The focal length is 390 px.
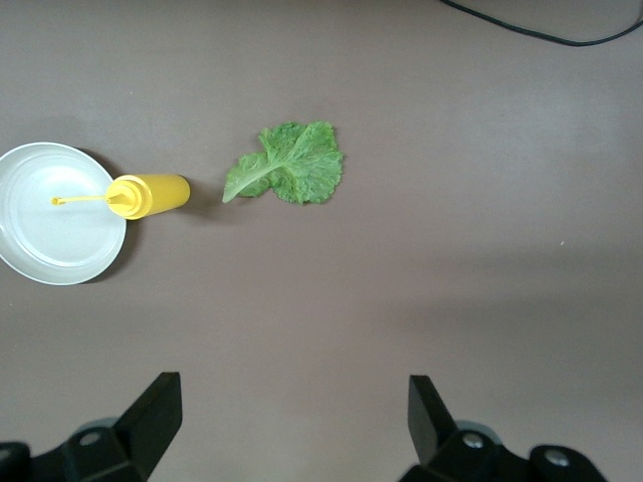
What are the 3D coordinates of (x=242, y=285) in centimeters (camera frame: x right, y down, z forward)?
(-12.0, 6.4, 57.3)

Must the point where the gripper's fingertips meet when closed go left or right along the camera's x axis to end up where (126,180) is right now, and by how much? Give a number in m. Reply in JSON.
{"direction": "left", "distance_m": 0.197}

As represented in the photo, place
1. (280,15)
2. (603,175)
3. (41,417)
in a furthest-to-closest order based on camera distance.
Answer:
(41,417)
(603,175)
(280,15)

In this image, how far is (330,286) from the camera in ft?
1.883

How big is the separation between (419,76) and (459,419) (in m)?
0.518

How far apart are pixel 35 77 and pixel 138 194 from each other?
291mm

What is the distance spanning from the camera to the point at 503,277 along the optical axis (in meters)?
0.573

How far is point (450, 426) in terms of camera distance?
11.5 cm

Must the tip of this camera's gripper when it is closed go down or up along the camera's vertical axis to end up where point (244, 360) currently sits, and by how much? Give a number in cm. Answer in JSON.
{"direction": "down", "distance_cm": 12.1}

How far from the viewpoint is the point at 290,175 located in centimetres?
52.8

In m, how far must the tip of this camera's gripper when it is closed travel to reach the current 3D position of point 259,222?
0.413

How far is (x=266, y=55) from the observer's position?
20.55 inches

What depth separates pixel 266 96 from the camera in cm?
53.1

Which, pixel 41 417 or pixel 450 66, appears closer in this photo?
pixel 450 66

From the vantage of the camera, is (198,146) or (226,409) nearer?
(198,146)

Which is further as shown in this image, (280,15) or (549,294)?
(549,294)

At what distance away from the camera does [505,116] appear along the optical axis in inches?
21.10

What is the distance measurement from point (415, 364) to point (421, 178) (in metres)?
0.281

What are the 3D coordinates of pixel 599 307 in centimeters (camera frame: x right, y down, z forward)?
(41.6, 9.9, 58.1)

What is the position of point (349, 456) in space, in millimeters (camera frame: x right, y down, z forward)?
(40, 344, 620)

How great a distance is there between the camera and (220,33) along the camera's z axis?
1.697 feet

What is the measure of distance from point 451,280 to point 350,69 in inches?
13.07

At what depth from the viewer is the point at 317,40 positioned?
519 millimetres

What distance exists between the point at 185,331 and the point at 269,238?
0.194 meters

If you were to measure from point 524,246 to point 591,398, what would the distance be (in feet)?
0.896

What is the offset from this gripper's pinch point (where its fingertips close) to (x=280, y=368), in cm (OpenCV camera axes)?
(-5.5, 13.3, 43.1)

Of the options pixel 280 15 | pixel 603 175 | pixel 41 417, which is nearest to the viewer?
pixel 280 15
